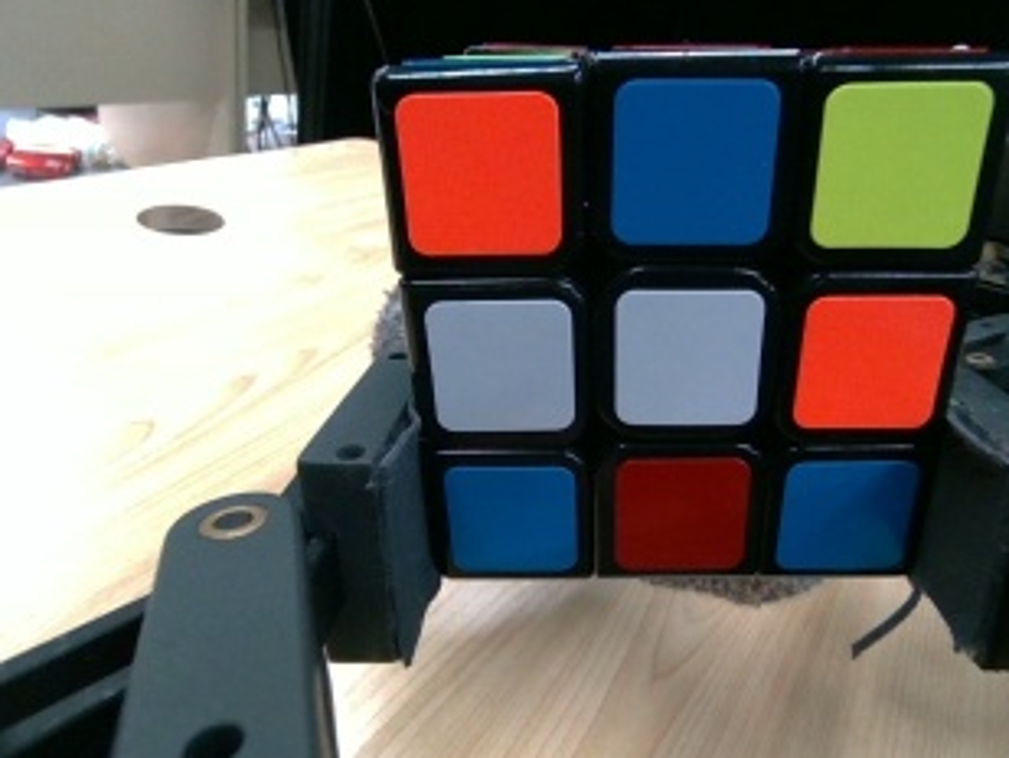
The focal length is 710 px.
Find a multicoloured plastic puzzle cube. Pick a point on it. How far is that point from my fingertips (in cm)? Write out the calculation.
Where the fingertips would meet: pixel (651, 416), depth ≈ 11.2 cm
Multicoloured plastic puzzle cube: pixel (687, 318), depth ≈ 7.7 cm
Forward = object depth - fingertip depth = 7.7 - 11.2 = -3.5 cm
Right of the fingertips ≈ 0.1 cm
Down from the fingertips ≈ -1.3 cm
Total distance = √(forward² + right² + down²) = √((-3.5)² + 0.1² + (-1.3)²) = 3.7 cm
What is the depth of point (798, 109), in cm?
6.9
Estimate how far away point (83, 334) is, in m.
0.324
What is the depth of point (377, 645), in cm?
7.9
